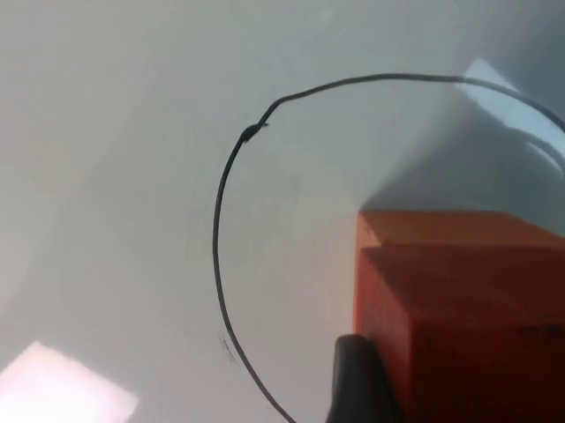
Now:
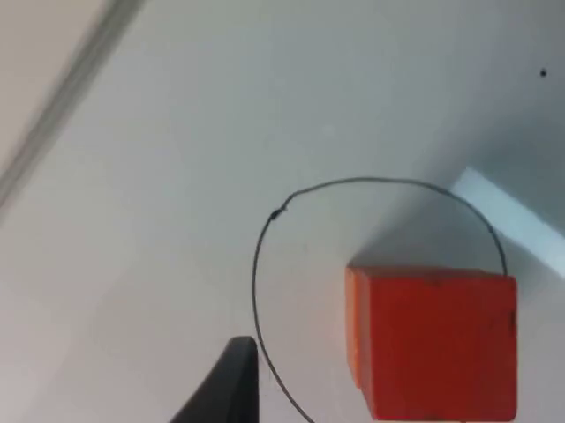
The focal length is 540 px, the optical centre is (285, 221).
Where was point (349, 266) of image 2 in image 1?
[364, 212]
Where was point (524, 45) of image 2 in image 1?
out of view
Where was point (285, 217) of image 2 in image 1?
[266, 134]
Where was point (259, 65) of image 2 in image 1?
out of view
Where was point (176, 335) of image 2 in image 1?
[111, 308]
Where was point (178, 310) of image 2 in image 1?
[112, 274]
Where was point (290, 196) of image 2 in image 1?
[273, 104]
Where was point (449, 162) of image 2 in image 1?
[525, 48]
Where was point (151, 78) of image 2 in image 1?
out of view
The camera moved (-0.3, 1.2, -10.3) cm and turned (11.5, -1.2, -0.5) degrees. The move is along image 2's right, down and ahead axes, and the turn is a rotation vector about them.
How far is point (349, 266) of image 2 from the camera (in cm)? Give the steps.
Match in image 1: (364, 212)
Lens distortion: small
With the camera's turn undone = (364, 212) rotated by (-11.5, 1.2, 0.5) degrees = (377, 322)
Disparity in y = 322 - 266 = 56 px
Pixels from centre = 322 - 221 = 101 px
Depth = (focal length * move down - pixels from centre * move ahead) / disparity = (540 * 1.2 - 101 * (-10.3)) / 56 = (648 - (-1040.3)) / 56 = 1688.3 / 56 = 30.1 cm
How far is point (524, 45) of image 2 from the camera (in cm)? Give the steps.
Match in image 1: out of view, so can't triangulate
Depth ≈ 29.3 cm
